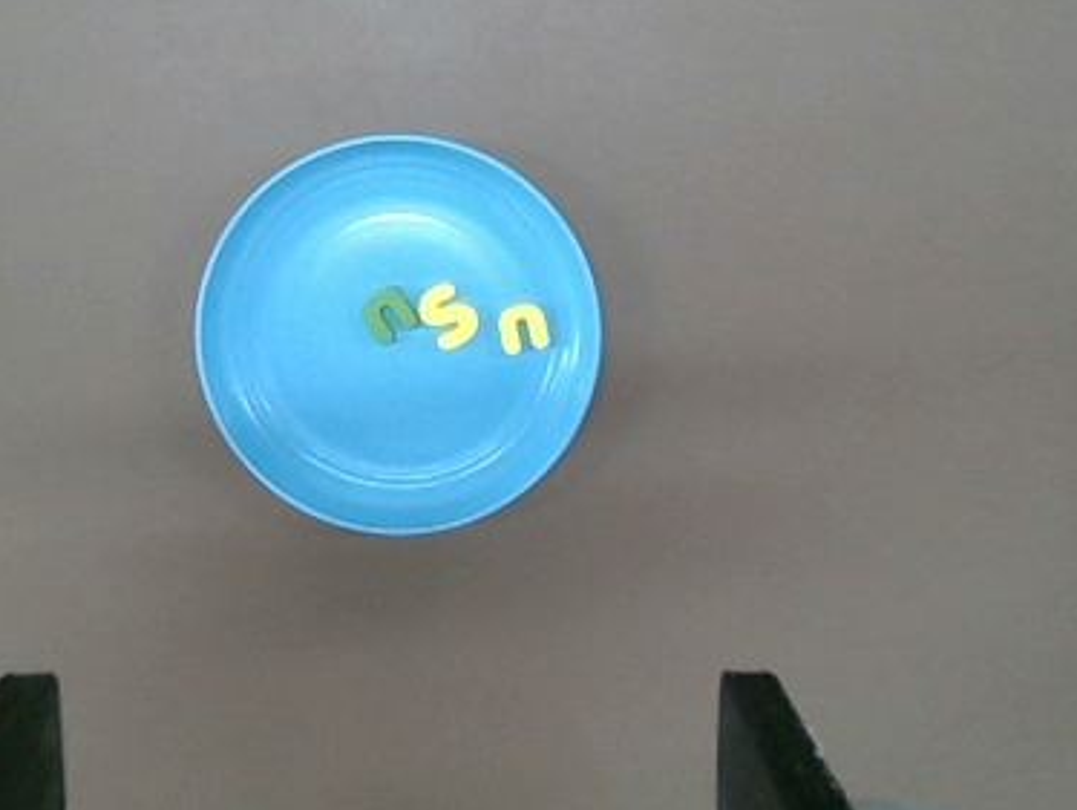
How wide must the gripper open to fit around the blue plate?
19.8 cm

